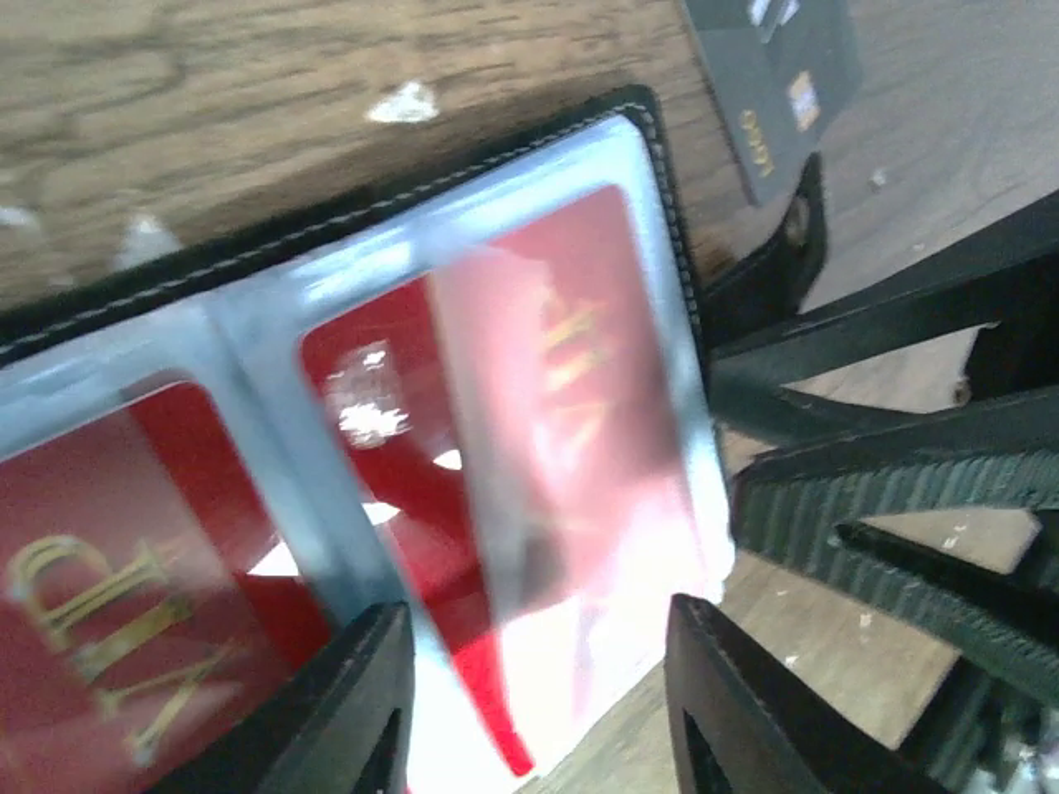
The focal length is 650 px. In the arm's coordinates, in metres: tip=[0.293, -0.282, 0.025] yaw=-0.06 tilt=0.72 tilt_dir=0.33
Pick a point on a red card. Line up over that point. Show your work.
Red card: at (149, 637)
Spot straight below the gripper: (497, 610)
Error right in the image ≈ -0.048 m
Error up in the image ≈ 0.012 m (measured parallel to the ground, though from here the point appears below the landing spot)
Image right, in the arm's axes = (cos(yaw), sin(yaw)) = (cos(-0.06), sin(-0.06)) = (0.998, -0.060)
Image up, in the arm's axes = (-sin(yaw), cos(yaw)) = (0.060, 0.998)
Move = error right × image right + error up × image up = -0.048 × (0.998, -0.060) + 0.012 × (0.060, 0.998) = (-0.047, 0.015) m
New position = tip + move = (0.293, -0.282) + (-0.047, 0.015) = (0.246, -0.267) m
Length of the move = √((-0.047)² + 0.015²) = 0.049 m
Lined up before moving (within 0.02 m)? 0.049 ≥ 0.02, so no
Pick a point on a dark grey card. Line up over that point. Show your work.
Dark grey card: at (781, 62)
Spot straight below the gripper: (497, 610)
Error right in the image ≈ 0.081 m
Error up in the image ≈ 0.098 m
Image right, in the arm's axes = (cos(yaw), sin(yaw)) = (cos(-0.06), sin(-0.06)) = (0.998, -0.060)
Image up, in the arm's axes = (-sin(yaw), cos(yaw)) = (0.060, 0.998)
Move = error right × image right + error up × image up = 0.081 × (0.998, -0.060) + 0.098 × (0.060, 0.998) = (0.087, 0.093) m
New position = tip + move = (0.293, -0.282) + (0.087, 0.093) = (0.380, -0.189) m
Length of the move = √(0.087² + 0.093²) = 0.127 m
Lined up before moving (within 0.02 m)? 0.127 ≥ 0.02, so no
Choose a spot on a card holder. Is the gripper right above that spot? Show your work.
Card holder: at (442, 364)
Spot straight below the gripper: (497, 610)
Error right in the image ≈ -0.009 m
Error up in the image ≈ 0.041 m
Image right, in the arm's axes = (cos(yaw), sin(yaw)) = (cos(-0.06), sin(-0.06)) = (0.998, -0.060)
Image up, in the arm's axes = (-sin(yaw), cos(yaw)) = (0.060, 0.998)
Move = error right × image right + error up × image up = -0.009 × (0.998, -0.060) + 0.041 × (0.060, 0.998) = (-0.007, 0.041) m
New position = tip + move = (0.293, -0.282) + (-0.007, 0.041) = (0.286, -0.241) m
Length of the move = √((-0.007)² + 0.041²) = 0.042 m
Lined up (within 0.02 m)? 0.042 ≥ 0.02, so no
